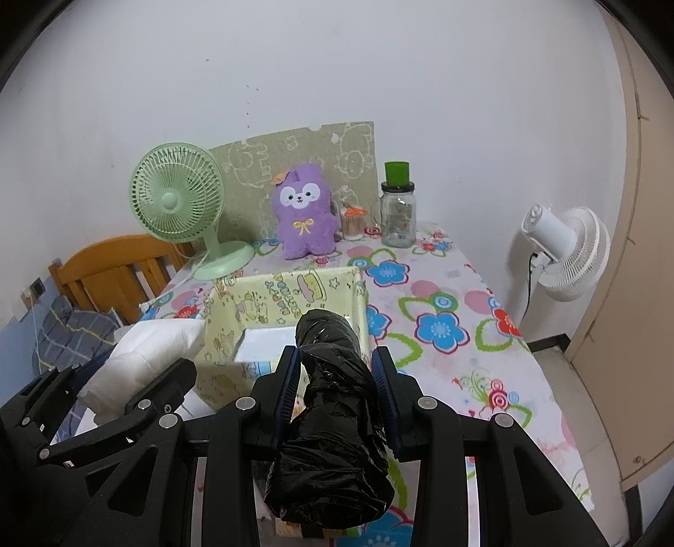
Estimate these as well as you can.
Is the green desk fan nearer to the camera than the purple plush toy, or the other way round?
The green desk fan

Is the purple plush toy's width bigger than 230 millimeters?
No

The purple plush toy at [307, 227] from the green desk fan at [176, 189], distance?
287 millimeters

